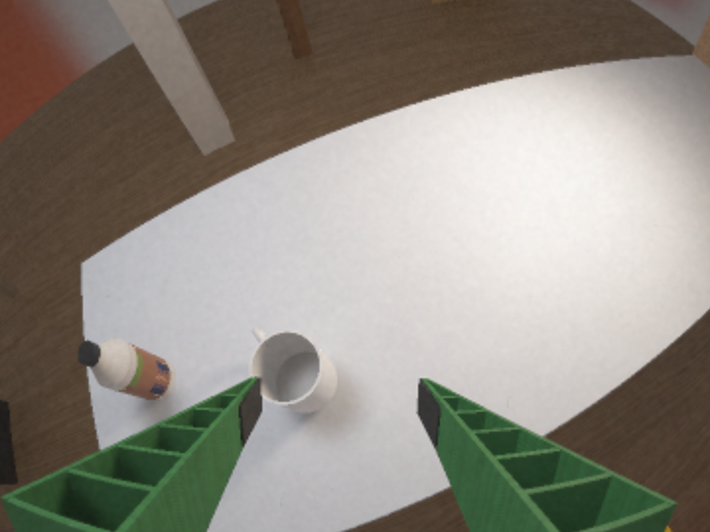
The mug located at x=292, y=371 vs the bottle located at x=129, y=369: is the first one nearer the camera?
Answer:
no
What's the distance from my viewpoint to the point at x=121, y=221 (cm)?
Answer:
182 centimeters
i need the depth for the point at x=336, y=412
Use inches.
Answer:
17 inches
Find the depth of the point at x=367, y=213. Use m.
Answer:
0.57 meters
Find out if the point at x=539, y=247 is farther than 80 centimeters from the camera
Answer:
no
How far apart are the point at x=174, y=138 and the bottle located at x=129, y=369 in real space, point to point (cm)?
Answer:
213 centimeters
